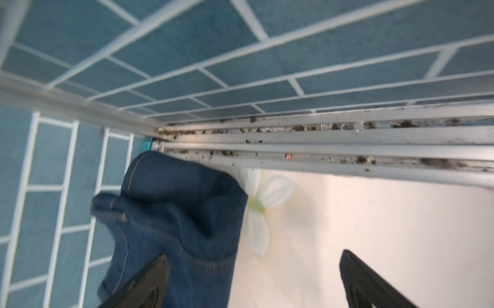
(1) Find the depth of the denim located at (175, 213).
Solution: 19.0 centimetres.
(2) Which side would I find the denim located at (175, 213) on relative to my fingers, left or right?
Solution: Left.
